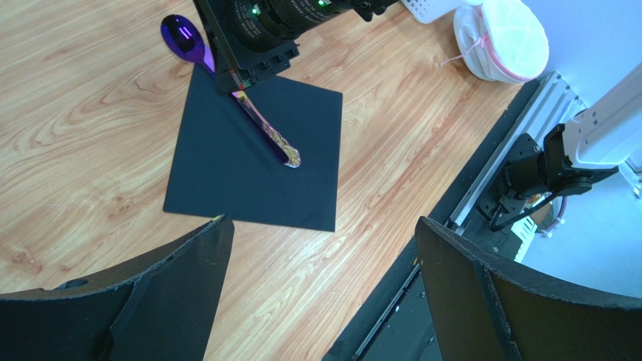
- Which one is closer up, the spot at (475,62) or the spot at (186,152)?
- Closer: the spot at (186,152)
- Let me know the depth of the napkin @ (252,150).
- 40.0cm from the camera.
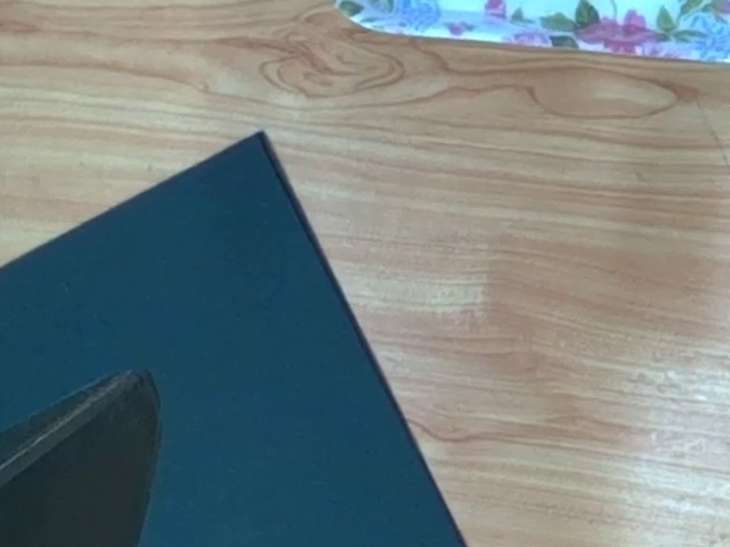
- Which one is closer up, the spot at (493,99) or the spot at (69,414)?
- Closer: the spot at (69,414)
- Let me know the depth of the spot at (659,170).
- 30.9cm from the camera.
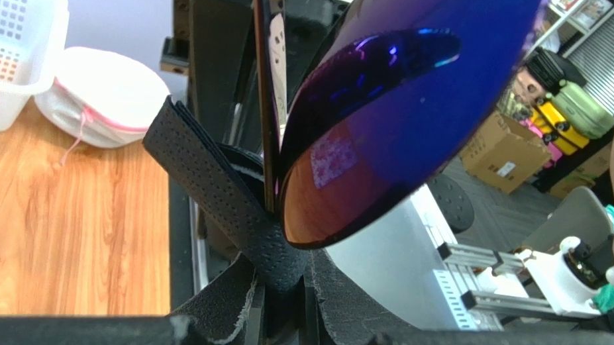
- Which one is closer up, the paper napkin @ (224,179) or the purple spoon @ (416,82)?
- Closer: the purple spoon
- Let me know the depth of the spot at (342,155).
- 7.7cm from the camera.
